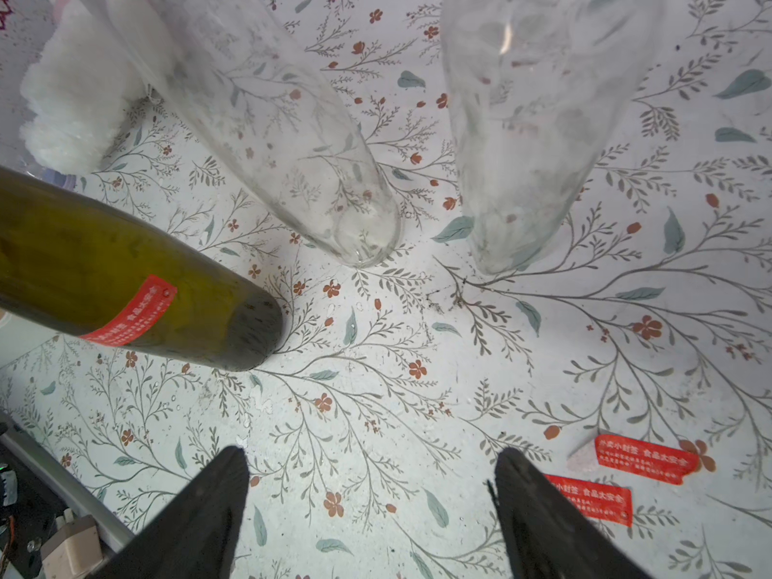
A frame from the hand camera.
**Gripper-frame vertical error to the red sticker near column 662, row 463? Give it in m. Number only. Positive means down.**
0.103

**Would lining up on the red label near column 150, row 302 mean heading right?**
no

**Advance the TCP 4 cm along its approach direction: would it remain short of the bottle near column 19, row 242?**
yes

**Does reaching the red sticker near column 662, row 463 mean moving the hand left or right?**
right

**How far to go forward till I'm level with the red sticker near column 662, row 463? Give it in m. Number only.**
0.078

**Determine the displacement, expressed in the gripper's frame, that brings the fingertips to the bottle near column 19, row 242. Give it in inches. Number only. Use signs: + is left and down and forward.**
(6.4, -1.5, 3.0)

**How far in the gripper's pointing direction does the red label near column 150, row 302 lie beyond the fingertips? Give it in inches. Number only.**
4.0

